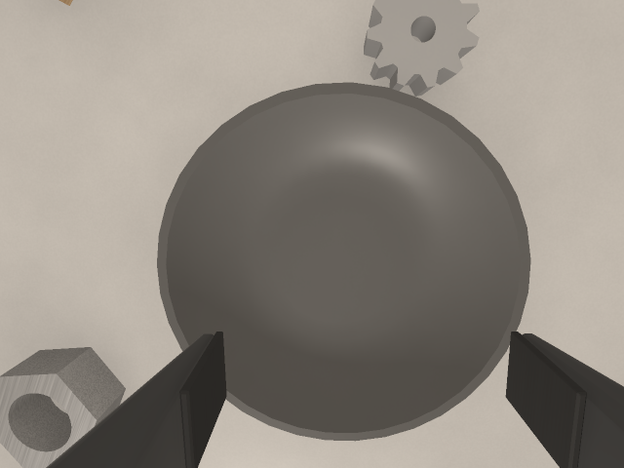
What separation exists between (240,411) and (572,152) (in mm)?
156

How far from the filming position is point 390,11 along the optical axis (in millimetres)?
113

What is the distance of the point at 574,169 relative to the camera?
0.136 m

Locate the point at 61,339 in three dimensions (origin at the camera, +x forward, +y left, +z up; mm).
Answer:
(164, 101, -43)

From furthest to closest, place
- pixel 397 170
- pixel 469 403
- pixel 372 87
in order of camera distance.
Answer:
pixel 469 403
pixel 397 170
pixel 372 87

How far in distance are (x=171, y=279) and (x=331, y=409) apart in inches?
2.81

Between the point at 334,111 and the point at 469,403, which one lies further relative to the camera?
the point at 469,403

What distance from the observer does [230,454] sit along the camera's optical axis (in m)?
0.169

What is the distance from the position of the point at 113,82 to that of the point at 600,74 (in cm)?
16.3

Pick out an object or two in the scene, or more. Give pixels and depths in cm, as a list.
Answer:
- nut (38,414): 16.2 cm
- gear (412,54): 11.4 cm
- bowl (345,259): 14.4 cm

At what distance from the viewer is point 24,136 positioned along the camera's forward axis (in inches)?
5.83

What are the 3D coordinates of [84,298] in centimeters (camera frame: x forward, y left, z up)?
(15.9, 9.0, -2.6)

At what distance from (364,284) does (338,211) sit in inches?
1.11

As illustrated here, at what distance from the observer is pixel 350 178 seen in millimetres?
138

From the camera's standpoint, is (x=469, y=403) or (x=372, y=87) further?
(x=469, y=403)

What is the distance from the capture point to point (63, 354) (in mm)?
159

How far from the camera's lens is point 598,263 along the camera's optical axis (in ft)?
0.465

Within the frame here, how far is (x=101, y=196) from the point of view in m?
0.150
